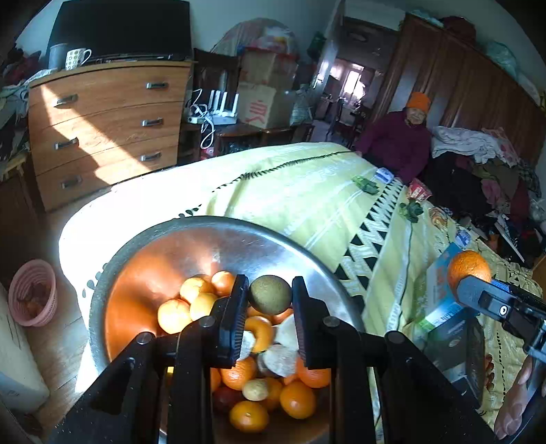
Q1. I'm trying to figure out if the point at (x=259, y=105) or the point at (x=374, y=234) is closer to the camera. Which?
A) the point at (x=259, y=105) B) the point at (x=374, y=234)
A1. B

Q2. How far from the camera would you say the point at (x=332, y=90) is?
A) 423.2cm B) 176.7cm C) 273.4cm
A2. A

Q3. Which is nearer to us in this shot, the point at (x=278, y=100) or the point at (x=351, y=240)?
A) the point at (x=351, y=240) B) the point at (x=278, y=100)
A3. A

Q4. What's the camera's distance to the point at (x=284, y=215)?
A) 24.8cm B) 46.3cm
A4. B

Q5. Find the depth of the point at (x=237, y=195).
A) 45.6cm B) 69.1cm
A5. A

